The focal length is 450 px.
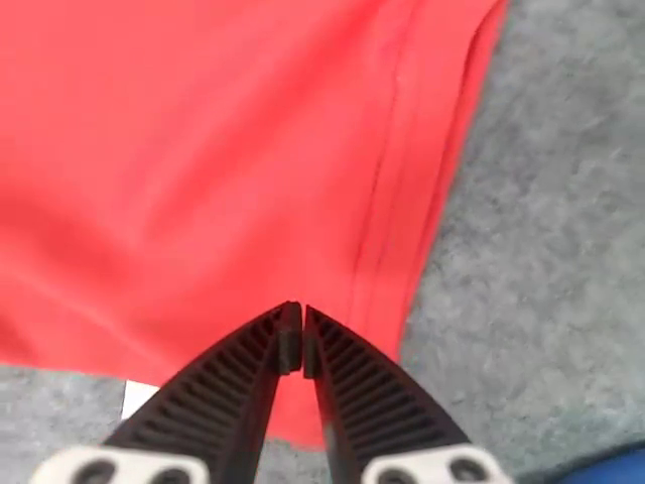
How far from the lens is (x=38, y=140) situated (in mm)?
136

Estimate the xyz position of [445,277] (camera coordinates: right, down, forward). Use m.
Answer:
(0.039, 0.012, 0.154)

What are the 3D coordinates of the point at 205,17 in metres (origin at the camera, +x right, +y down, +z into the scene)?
(-0.035, -0.061, 0.124)

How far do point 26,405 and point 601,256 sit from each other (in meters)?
0.215

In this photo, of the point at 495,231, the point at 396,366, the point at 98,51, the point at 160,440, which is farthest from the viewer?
the point at 495,231

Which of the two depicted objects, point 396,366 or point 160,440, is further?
point 396,366

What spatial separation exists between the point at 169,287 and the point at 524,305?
0.393 ft

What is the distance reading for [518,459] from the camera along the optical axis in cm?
18.5

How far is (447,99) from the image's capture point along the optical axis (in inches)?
5.13

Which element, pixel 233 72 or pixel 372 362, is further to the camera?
pixel 233 72

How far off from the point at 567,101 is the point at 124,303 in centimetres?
15.0

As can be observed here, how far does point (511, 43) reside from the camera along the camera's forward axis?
5.03 inches

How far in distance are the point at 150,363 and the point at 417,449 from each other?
11.1cm

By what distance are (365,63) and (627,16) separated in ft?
0.242

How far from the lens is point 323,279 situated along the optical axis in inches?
5.99

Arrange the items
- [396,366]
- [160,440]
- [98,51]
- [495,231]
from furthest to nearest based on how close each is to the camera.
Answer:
[495,231] → [98,51] → [396,366] → [160,440]

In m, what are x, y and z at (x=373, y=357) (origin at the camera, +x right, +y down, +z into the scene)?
(0.010, 0.027, 0.106)

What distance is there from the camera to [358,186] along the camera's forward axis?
140 mm

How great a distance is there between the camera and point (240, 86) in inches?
5.10

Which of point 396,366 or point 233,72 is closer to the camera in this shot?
point 396,366

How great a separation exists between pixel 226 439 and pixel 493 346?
0.113 metres

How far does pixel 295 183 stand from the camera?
139 millimetres

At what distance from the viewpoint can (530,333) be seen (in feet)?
0.531
